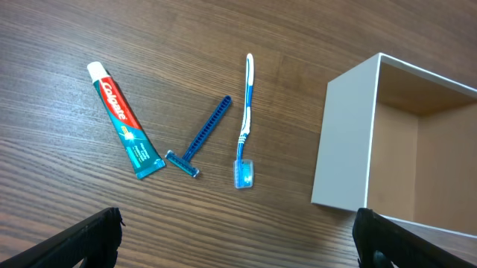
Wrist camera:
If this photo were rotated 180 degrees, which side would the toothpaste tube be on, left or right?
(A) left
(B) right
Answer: (B)
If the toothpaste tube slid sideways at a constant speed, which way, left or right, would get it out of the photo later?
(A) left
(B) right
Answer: (B)
